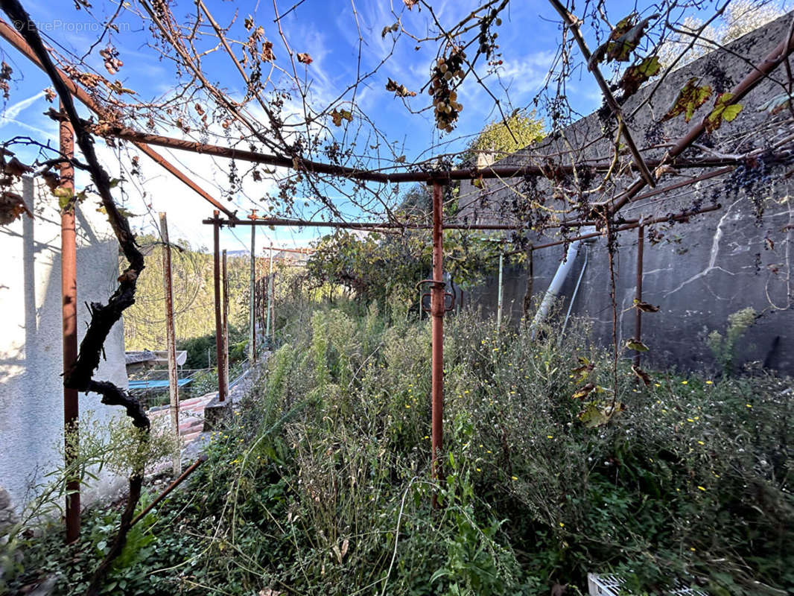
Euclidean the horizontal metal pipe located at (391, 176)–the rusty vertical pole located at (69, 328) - 6 ft.
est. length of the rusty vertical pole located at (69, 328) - 7 ft.
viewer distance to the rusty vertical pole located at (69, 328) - 7 ft.
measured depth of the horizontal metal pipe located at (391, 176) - 7 ft.
